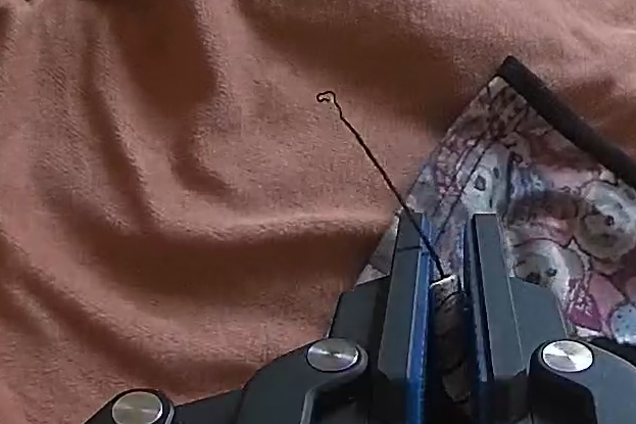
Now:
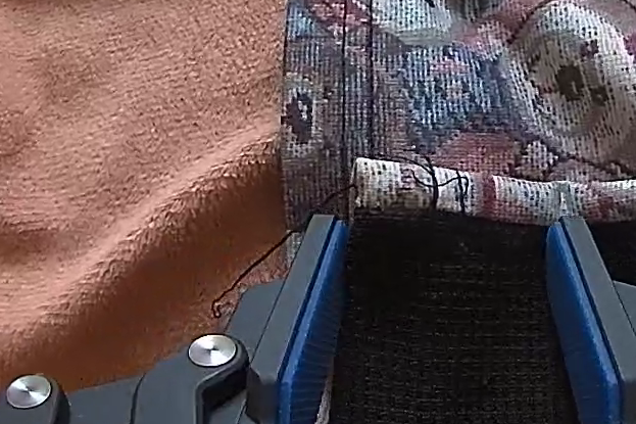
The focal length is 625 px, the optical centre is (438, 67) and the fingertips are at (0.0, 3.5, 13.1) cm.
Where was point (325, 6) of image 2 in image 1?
[442, 175]
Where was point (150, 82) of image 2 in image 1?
[327, 148]
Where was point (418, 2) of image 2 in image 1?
[485, 200]
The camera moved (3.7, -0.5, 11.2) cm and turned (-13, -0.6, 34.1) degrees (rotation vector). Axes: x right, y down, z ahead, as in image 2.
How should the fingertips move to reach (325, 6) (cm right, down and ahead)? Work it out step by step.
In image 1: (442, 175)
Lens distortion: small
With the camera's turn undone = (442, 175) rotated by (13, 0.6, -34.1) degrees = (466, 18)
Shift in x = 466 − 325 = 141 px
Pixels from centre = 466 − 438 = 28 px
Depth = (focal length × move right − pixels from centre × move ahead) / shift = (625 × 3.7 − 28 × 11.2) / 141 = (2312.5 − 313.6) / 141 = 1998.9 / 141 = 14.2 cm
Right of the camera = (x − centre x) × depth / focal length = (325 − 438) × 14.2 / 625 = -2.6 cm
Down from the camera = (y − centre y) × depth / focal length = (6 − 67) × 14.2 / 625 = -1.4 cm
Offset = (right, down, depth) − fingertips = (-2.6, -1.4, 14.2) − (0.0, 3.5, 13.1) = (-2.6, -4.9, 1.1) cm
Between the fingers? no
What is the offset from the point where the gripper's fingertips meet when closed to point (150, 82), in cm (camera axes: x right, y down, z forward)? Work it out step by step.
In image 1: (327, 148)
Lens distortion: too large to triangulate
Depth by eye ≈ 13.8 cm
Right of the camera ≈ -6.9 cm
Down from the camera ≈ 0.3 cm
Offset = (right, down, depth) − fingertips = (-6.9, 0.3, 13.8) − (0.0, 3.5, 13.1) = (-6.9, -3.2, 0.7) cm
Between the fingers? no
